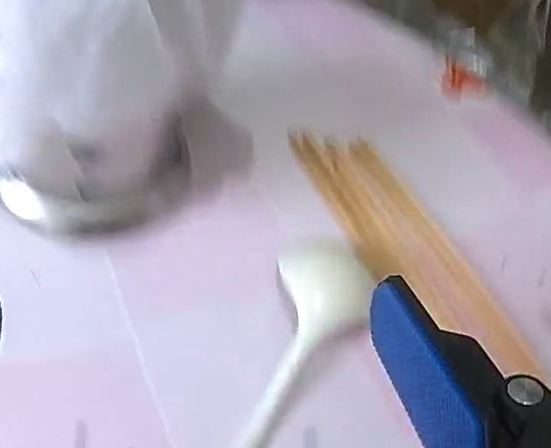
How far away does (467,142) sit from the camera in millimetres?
403

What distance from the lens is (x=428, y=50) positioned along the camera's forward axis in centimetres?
48.9

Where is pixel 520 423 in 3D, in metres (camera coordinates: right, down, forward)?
(0.040, 0.033, 0.075)

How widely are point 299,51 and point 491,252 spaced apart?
0.221 meters

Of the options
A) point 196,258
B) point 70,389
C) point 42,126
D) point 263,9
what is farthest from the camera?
point 263,9

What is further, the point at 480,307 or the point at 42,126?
the point at 480,307

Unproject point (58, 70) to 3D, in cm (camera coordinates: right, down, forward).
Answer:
(-7.2, -5.0, 16.0)

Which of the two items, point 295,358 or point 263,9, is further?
point 263,9

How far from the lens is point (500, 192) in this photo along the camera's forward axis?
0.376 metres

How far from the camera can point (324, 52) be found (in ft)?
1.402

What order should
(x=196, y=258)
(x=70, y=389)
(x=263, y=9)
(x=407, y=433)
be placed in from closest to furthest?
(x=70, y=389) < (x=407, y=433) < (x=196, y=258) < (x=263, y=9)

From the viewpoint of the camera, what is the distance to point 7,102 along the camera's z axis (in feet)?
0.585

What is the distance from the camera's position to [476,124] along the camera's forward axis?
1.393 ft

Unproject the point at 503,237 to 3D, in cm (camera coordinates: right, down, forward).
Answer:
(15.9, 1.4, 34.5)

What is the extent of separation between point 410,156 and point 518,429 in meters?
0.312

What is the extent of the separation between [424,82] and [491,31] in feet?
2.942

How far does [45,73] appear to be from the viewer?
0.522 ft

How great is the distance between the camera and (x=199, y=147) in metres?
0.319

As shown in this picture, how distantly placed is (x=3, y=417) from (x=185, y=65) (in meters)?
0.166

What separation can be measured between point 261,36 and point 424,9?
427 mm

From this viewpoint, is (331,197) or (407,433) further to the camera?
(331,197)

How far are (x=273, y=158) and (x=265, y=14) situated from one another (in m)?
0.182

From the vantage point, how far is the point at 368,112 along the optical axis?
1.281ft
